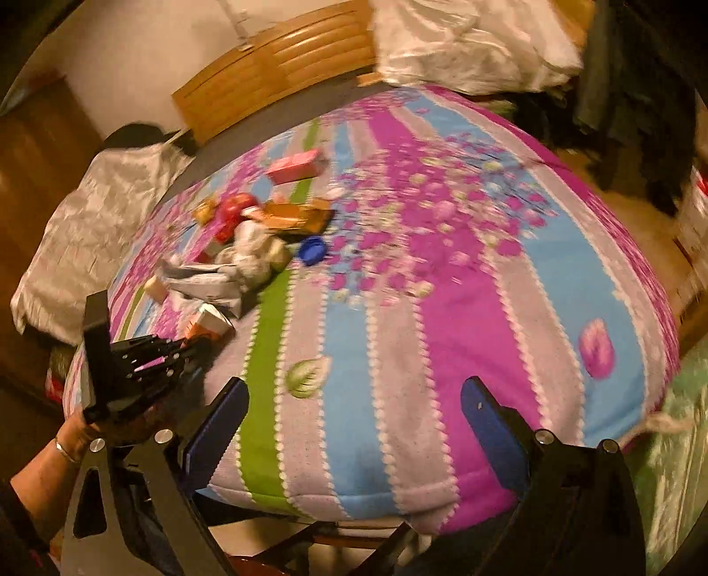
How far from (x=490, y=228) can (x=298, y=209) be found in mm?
244

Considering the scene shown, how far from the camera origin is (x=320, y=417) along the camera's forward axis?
209mm

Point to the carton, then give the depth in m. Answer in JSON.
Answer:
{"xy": [208, 326], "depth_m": 0.294}

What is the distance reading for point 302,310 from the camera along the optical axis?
28.6cm

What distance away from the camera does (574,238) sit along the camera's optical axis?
0.660ft

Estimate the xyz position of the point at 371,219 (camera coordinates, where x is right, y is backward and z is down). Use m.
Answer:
(0.023, -0.330, -0.104)

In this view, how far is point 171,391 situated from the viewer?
221 millimetres

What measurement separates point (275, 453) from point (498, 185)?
1.237 feet

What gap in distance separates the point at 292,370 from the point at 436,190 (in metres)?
0.273

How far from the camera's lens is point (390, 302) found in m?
0.250

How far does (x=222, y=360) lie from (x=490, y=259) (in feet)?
1.012

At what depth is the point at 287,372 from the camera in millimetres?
247

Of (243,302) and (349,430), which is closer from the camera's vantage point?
(349,430)

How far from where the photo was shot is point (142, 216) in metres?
1.211

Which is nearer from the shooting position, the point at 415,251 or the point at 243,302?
the point at 415,251

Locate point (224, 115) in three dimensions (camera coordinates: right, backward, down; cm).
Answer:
(-90.6, -142.3, -131.0)

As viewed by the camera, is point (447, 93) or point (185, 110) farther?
point (185, 110)

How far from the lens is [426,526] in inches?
6.11
